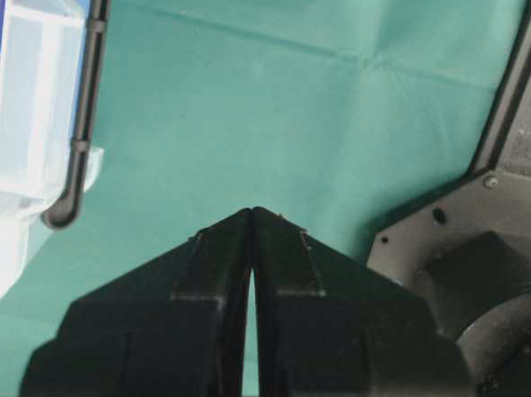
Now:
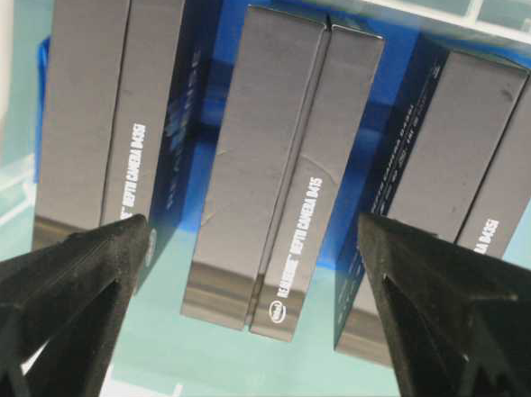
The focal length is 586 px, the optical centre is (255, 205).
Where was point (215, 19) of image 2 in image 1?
out of view
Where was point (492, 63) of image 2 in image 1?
out of view
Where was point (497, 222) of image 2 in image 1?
out of view
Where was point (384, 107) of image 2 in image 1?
out of view
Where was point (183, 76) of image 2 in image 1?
out of view
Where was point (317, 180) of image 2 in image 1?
out of view
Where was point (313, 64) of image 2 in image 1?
out of view
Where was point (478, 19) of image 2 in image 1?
out of view
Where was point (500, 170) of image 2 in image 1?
out of view
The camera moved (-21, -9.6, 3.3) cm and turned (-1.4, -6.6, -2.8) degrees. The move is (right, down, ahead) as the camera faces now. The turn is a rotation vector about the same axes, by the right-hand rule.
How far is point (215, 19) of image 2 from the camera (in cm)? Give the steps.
Match in image 1: out of view, so can't triangulate
Depth: about 29.8 cm
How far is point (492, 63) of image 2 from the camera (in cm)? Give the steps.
Match in image 1: out of view, so can't triangulate
Depth: about 21.8 cm
